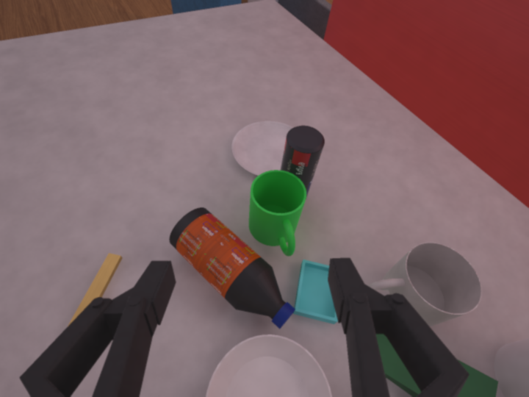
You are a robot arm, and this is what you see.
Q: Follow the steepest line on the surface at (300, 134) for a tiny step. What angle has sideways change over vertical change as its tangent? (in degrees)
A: 90
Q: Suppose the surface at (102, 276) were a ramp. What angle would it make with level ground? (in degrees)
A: 0
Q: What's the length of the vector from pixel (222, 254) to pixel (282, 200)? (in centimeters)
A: 15.1
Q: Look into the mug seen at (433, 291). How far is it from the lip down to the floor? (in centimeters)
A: 7.2
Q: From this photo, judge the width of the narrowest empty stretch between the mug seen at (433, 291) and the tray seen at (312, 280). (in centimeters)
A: 3.2
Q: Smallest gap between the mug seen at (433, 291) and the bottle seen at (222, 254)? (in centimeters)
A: 9.3
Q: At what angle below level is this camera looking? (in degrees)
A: 55
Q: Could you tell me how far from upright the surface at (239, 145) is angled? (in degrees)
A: 69
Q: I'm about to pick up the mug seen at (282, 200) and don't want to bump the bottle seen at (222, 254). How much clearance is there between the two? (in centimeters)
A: 2.7
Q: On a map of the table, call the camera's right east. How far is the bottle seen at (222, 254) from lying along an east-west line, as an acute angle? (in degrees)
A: 42
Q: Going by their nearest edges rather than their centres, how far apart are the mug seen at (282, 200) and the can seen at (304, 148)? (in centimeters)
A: 0.5
